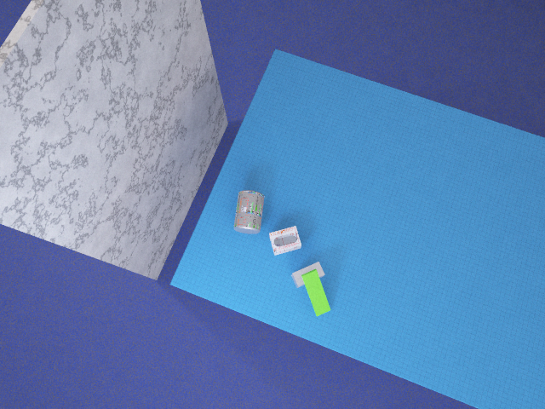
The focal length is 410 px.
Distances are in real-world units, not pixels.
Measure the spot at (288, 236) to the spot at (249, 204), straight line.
14cm
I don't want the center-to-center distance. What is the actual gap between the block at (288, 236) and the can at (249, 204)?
3cm
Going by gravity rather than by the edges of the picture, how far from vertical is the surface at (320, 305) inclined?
55 degrees
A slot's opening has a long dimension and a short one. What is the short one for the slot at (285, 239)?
3cm
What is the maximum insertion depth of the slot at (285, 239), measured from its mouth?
3cm
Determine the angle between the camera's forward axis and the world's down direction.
16 degrees
